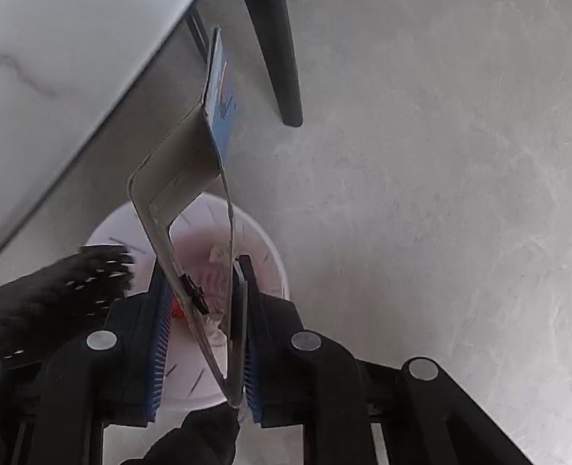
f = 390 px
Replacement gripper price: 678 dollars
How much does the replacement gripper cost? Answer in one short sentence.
The replacement gripper costs 678 dollars.

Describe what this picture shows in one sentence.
A black gripper holds an open, bent piece of cardboard packaging above a round, pale bin on a grey floor, next to a white table.

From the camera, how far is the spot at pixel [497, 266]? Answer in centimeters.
91.1 cm.

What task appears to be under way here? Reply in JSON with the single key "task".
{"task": "putting an empty cardboard package into a bin"}

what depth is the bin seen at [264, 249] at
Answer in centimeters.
Roughly 42.1 cm from the viewpoint.

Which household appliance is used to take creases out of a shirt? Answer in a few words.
A clothes iron

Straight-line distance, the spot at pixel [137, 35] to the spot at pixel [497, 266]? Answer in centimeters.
Just about 99.3 cm.

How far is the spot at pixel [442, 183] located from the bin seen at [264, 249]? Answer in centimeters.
Roughly 68.9 cm in a straight line.

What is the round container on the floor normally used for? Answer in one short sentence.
It is normally used for collecting rubbish.

